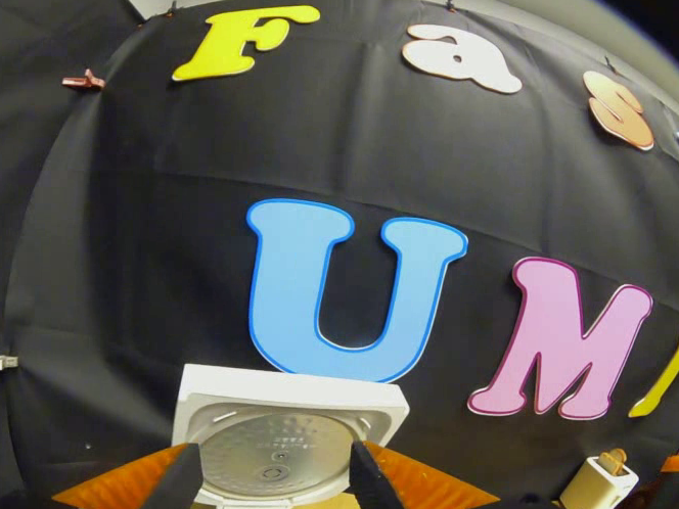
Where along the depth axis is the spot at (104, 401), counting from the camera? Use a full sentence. The spot at (104, 401) lies at roughly 49.2 centimetres from the camera.
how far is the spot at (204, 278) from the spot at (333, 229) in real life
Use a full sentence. Between the spot at (333, 229) and the spot at (204, 278), the distance is 23.6 centimetres.
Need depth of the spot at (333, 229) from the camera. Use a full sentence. The camera sees the spot at (333, 229) at a depth of 50.2 centimetres.
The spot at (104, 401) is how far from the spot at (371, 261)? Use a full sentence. The vector from the spot at (371, 261) to the spot at (104, 401) has a length of 63.5 centimetres.
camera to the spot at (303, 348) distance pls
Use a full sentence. From the viewpoint of this photo, the spot at (303, 348) is 49.6 centimetres away.
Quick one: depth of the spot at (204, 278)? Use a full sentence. In this image, the depth of the spot at (204, 278) is roughly 51.5 centimetres.
